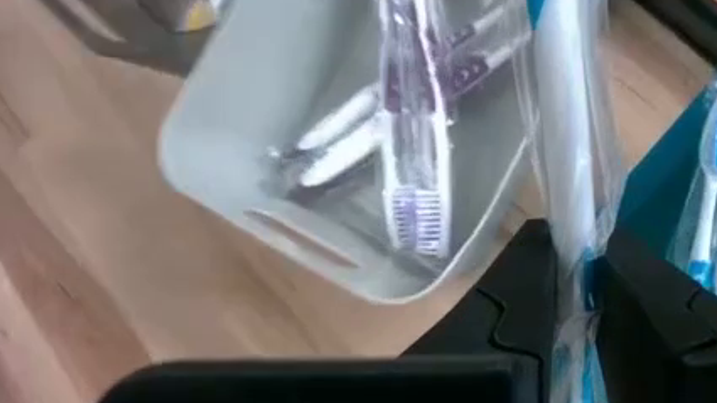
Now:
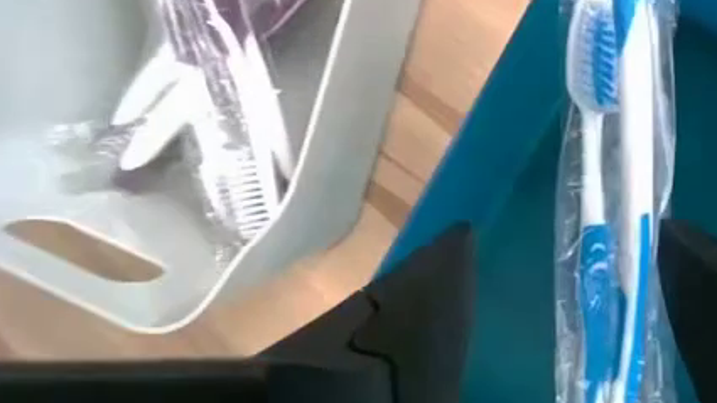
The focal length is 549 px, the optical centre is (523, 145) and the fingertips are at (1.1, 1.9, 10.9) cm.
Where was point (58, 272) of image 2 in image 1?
[298, 249]
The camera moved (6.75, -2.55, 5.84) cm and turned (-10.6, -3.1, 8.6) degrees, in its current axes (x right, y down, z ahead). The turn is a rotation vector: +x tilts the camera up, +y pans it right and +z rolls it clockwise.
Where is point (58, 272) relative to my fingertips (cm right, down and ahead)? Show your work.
In image 1: (298, 249)
Lens distortion: small
With the camera's turn undone = (298, 249) rotated by (10.6, 3.1, -8.6) degrees = (346, 174)
Shift in x = 346 - 58 = 288 px
Pixels from centre = 346 - 523 = -177 px
Depth = (focal length · move right - pixels from centre · move ahead) / shift = (549 · 6.75 - (-177) · 5.84) / 288 = (3705.75 - (-1033.68)) / 288 = 4739.43 / 288 = 16.5 cm
Right of the camera ≈ -14.2 cm
Down from the camera ≈ 3.9 cm
From the fingertips = (right, down, depth) - fingertips = (-14.2, 3.9, 16.5) - (1.1, 1.9, 10.9) = (-15.3, 2.0, 5.6) cm
Would closing now pinch that exact spot? no
